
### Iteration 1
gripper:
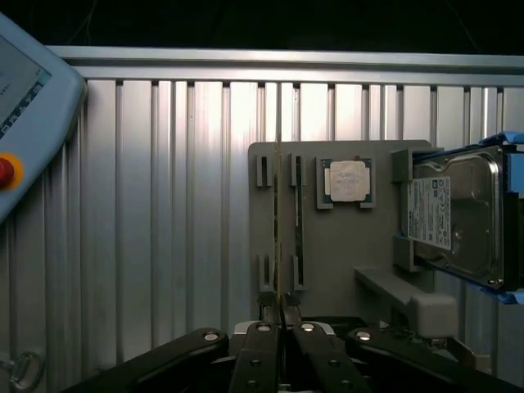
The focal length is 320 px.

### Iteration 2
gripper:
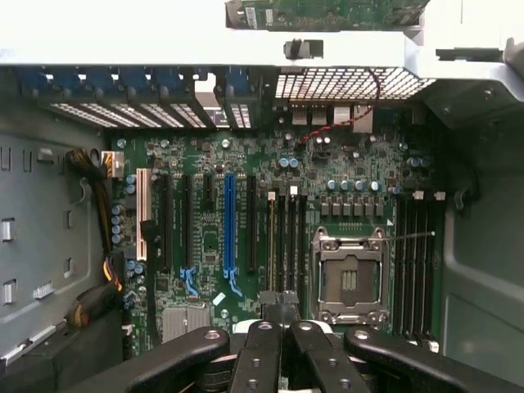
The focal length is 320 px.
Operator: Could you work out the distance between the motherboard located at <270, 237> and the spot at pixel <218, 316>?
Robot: About 96 millimeters.
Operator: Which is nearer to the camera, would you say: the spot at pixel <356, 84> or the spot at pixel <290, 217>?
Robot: The spot at pixel <356, 84>.
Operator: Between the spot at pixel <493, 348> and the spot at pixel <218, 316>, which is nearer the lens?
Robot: The spot at pixel <493, 348>.
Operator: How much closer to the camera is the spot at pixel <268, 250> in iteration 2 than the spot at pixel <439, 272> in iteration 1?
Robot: 56 millimeters.
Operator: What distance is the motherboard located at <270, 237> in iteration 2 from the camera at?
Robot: About 316 millimeters.
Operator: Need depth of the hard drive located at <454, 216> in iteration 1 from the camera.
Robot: About 262 millimeters.
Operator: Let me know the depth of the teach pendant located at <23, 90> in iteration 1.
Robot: About 324 millimeters.
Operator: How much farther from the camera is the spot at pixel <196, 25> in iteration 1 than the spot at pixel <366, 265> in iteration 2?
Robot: 808 millimeters.
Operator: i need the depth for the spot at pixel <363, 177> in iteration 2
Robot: About 315 millimeters.
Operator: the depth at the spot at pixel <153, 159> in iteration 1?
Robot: About 362 millimeters.
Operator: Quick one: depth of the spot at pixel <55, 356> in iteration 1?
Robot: About 359 millimeters.
